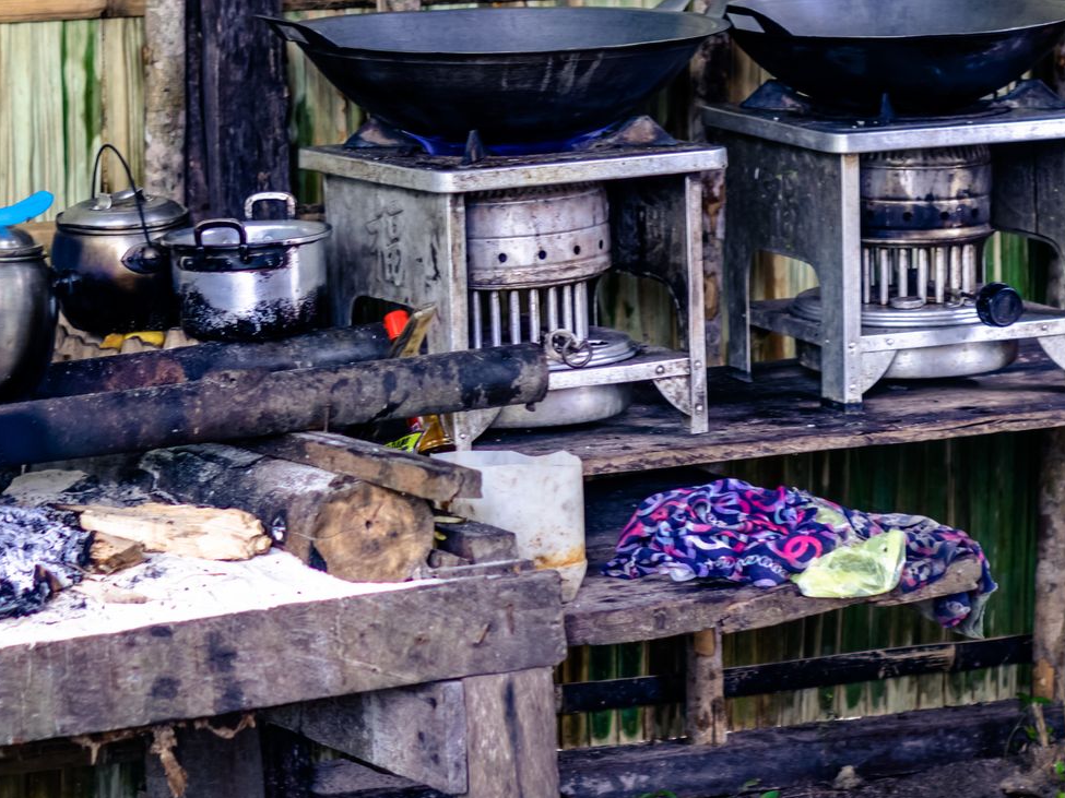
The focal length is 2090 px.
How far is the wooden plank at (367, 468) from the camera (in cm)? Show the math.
Opposite edges: (268, 437), (480, 496)
True span ~ 33.4 cm
Span in the image = sqrt((480 - 268)**2 + (496 - 437)**2) = 220 px
Depth = focal length * true span / span in the image = 2090 * 33.4 / 220 = 317.3 cm
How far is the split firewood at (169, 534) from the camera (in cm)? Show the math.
Opposite edges: (80, 523), (271, 539)
True span ~ 29.7 cm
Span in the image = sqrt((271 - 80)**2 + (539 - 523)**2) = 192 px
Depth = focal length * true span / span in the image = 2090 * 29.7 / 192 = 323.3 cm
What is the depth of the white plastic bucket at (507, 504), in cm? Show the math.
Opposite edges: (448, 511), (583, 511)
True span ~ 23.4 cm
Span in the image = 583 - 448 = 135 px
Depth = focal length * true span / span in the image = 2090 * 23.4 / 135 = 362.3 cm
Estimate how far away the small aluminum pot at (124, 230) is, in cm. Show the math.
Opposite edges: (108, 143), (108, 334)
True span ~ 37.8 cm
Span in the image = 334 - 143 = 191 px
Depth = focal length * true span / span in the image = 2090 * 37.8 / 191 = 413.6 cm
